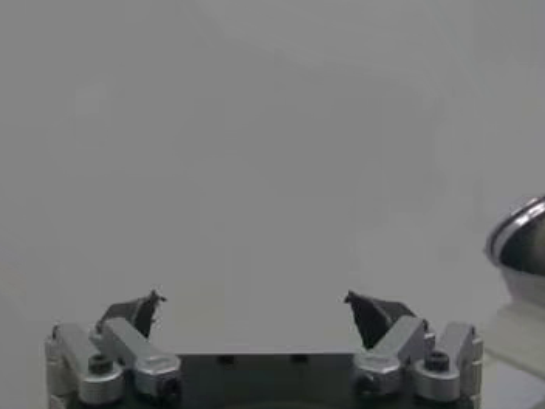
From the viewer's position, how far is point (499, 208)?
658 mm

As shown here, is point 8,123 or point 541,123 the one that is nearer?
point 8,123

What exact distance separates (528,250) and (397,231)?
0.808ft

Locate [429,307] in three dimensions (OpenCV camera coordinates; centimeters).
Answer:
(19.4, 12.8, 65.8)

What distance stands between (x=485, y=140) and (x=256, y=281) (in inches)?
12.97

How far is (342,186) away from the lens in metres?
0.63

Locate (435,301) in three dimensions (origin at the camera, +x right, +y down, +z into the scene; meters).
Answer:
(0.201, 0.120, 0.658)

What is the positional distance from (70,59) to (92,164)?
125 mm

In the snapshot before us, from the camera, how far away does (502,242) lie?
1.262 ft

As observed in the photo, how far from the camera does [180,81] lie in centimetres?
58.9

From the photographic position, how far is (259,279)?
624 millimetres

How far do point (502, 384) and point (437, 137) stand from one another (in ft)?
0.97

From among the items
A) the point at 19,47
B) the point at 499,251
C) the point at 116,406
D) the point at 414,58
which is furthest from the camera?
the point at 414,58

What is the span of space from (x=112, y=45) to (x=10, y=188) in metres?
0.20

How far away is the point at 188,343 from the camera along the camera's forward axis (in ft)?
2.03

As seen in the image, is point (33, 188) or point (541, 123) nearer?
point (33, 188)

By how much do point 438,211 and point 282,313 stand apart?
0.753 feet

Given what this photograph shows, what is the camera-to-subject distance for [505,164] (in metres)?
0.65

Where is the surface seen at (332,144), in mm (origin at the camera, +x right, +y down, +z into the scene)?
(70, -72, 621)

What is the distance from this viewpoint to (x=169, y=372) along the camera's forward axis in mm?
153

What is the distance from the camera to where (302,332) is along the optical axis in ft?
2.10

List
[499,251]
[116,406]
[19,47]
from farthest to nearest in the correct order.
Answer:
[19,47]
[499,251]
[116,406]
